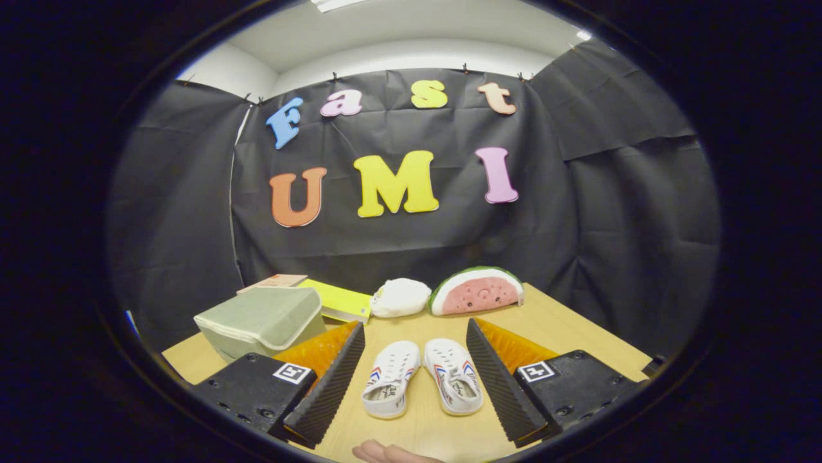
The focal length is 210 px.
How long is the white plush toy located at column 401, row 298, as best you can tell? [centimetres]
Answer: 19.0
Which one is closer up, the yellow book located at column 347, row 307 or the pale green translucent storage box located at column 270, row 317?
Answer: pale green translucent storage box
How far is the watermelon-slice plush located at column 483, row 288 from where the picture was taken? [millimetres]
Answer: 557
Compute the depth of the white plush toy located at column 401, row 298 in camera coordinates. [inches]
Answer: 22.6
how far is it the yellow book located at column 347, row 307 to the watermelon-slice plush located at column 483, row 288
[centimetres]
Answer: 40.6
